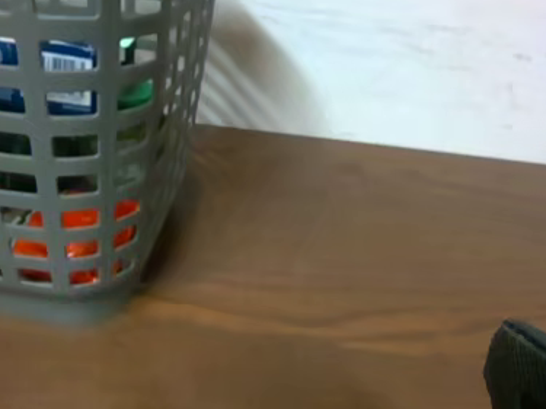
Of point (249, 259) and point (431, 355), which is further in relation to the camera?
point (249, 259)

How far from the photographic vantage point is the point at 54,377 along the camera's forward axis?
10.76 inches

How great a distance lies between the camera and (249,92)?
600mm

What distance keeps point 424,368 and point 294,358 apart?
86 mm

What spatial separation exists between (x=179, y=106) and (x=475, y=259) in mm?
294

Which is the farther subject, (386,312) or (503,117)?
(503,117)

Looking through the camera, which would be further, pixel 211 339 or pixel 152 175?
pixel 211 339

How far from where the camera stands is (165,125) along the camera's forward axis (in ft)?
0.94

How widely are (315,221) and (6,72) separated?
314 millimetres

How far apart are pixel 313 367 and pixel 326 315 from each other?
50 mm

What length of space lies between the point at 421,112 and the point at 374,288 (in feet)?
1.01

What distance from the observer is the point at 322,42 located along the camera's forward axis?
566mm

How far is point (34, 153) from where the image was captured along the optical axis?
0.22 m

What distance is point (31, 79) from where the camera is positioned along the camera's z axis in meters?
0.20

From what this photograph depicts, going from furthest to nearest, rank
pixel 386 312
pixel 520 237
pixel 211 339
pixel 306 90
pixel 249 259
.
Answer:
1. pixel 306 90
2. pixel 520 237
3. pixel 249 259
4. pixel 386 312
5. pixel 211 339

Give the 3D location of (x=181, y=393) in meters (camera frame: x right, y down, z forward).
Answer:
(-0.055, 0.112, 0.278)

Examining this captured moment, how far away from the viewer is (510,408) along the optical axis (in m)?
0.09

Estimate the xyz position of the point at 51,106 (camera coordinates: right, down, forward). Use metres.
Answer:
(-0.105, -0.046, 0.214)

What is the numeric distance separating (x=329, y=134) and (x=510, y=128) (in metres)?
0.22

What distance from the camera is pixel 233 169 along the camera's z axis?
524 mm

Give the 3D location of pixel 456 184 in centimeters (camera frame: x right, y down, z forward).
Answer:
(20.9, -2.4, 56.3)

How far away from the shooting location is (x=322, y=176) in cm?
53.6

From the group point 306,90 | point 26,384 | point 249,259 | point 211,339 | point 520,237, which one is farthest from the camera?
point 306,90
